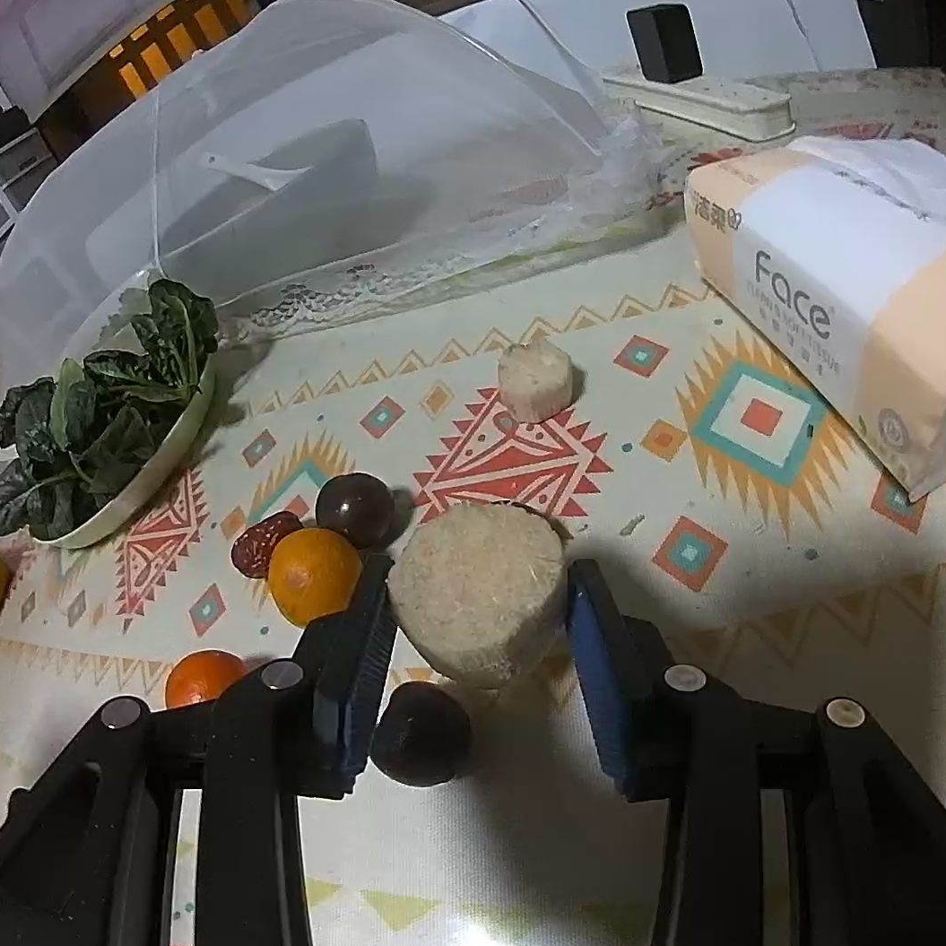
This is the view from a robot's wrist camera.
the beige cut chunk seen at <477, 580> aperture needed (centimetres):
3.7
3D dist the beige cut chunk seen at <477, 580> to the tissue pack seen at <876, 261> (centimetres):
13.6
